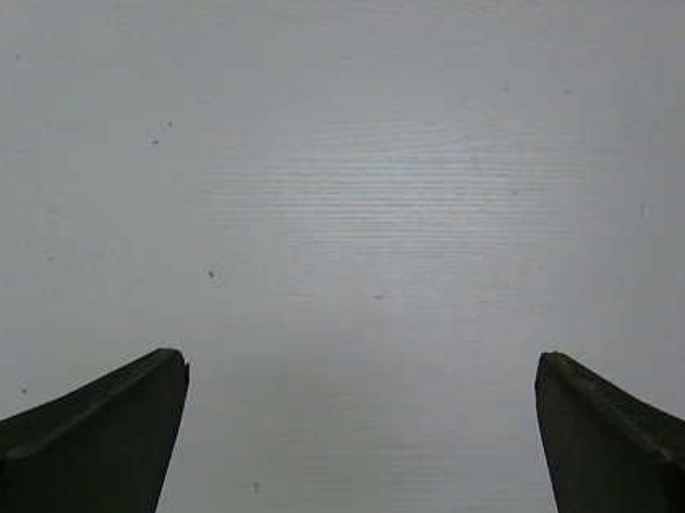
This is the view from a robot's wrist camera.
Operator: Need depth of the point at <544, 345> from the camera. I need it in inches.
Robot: Close to 16 inches.
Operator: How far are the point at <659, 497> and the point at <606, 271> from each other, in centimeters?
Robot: Somewhere around 37 centimeters.
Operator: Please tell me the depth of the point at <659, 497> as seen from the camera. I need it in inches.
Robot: Roughly 3 inches from the viewpoint.
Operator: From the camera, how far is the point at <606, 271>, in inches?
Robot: About 16 inches.
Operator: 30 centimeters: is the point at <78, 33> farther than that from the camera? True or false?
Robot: true
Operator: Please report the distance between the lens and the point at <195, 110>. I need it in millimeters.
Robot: Approximately 436 millimeters.
